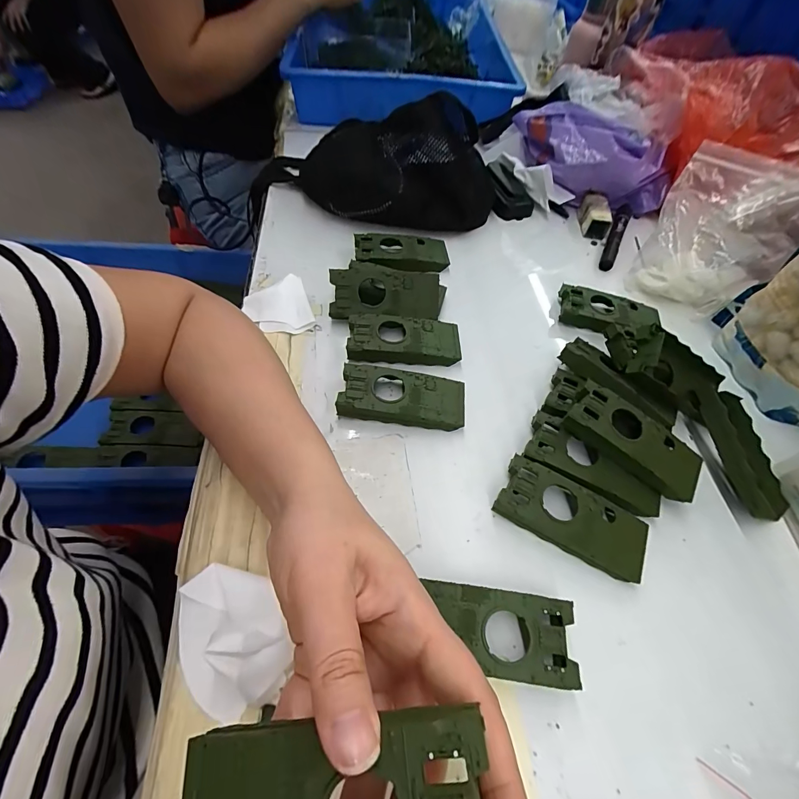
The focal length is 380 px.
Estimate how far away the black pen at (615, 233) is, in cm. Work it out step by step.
Edges: (626, 204), (601, 271)
Real size parallel to the image plane ≈ 9.1 cm
Apparent size = sqrt((626 - 601)^2 + (271 - 204)^2) = 72 px
Distance = focal length * real size / apparent size = 380 * 9.1 / 72 = 48.0 cm
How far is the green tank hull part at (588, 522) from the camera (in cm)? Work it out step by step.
Edges: (499, 491), (642, 570)
Real size parallel to the image plane ≈ 11.8 cm
Apparent size = sqrt((642 - 499)^2 + (570 - 491)^2) = 163 px
Distance = focal length * real size / apparent size = 380 * 11.8 / 163 = 27.5 cm
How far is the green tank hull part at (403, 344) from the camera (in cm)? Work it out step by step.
Edges: (347, 338), (460, 346)
Real size parallel to the image plane ≈ 10.7 cm
Apparent size = sqrt((460 - 347)^2 + (346 - 338)^2) = 113 px
Distance = focal length * real size / apparent size = 380 * 10.7 / 113 = 36.0 cm
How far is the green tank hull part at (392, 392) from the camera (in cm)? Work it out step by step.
Edges: (338, 393), (464, 412)
Real size parallel to the image plane ≈ 10.8 cm
Apparent size = sqrt((464 - 338)^2 + (412 - 393)^2) = 127 px
Distance = focal length * real size / apparent size = 380 * 10.8 / 127 = 32.3 cm
